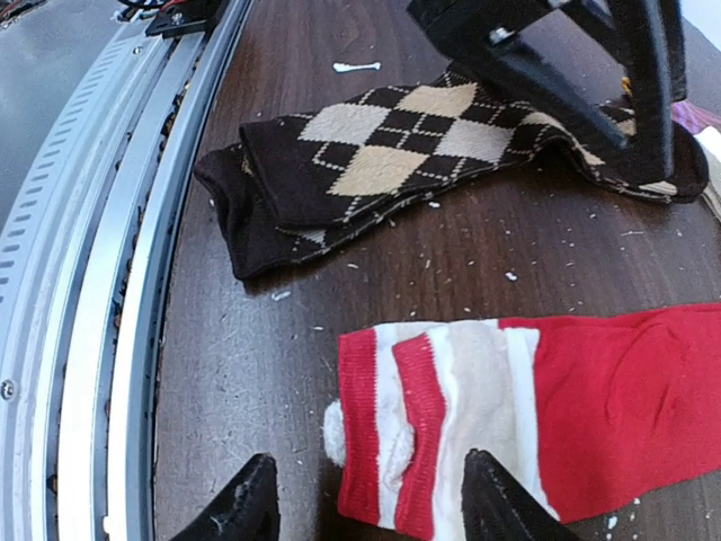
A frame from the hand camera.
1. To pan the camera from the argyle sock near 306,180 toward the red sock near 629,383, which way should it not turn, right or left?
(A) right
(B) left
B
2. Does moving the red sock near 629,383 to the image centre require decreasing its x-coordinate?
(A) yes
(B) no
A
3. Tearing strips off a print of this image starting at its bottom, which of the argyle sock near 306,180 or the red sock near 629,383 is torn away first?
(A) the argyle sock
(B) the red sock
B
